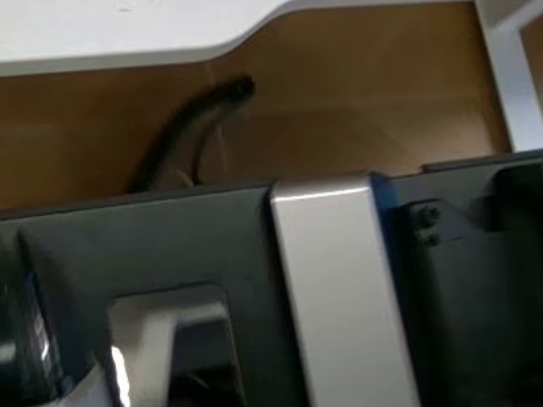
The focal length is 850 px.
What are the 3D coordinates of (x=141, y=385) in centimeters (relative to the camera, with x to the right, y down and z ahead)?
(-5.8, 8.0, 37.1)

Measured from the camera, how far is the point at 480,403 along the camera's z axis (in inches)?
17.12

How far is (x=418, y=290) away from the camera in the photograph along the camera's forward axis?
1.436 ft

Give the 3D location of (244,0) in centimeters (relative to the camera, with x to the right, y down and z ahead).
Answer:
(-1.4, -9.9, 41.3)

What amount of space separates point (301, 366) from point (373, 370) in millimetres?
35

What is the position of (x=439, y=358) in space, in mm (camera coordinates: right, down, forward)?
(81, 77, 434)

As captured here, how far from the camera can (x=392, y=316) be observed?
413mm

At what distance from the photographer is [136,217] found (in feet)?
1.265

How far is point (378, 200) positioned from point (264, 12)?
0.108m

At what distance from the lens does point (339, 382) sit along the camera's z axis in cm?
39.7

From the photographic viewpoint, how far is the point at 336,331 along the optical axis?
40.2 cm

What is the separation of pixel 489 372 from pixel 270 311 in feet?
0.402

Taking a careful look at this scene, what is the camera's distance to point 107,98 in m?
1.179

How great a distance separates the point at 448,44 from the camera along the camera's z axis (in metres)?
1.399

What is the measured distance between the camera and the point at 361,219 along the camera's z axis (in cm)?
41.8

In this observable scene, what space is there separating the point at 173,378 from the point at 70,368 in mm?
46

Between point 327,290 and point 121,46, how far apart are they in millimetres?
149

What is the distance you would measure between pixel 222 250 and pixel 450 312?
0.124 meters
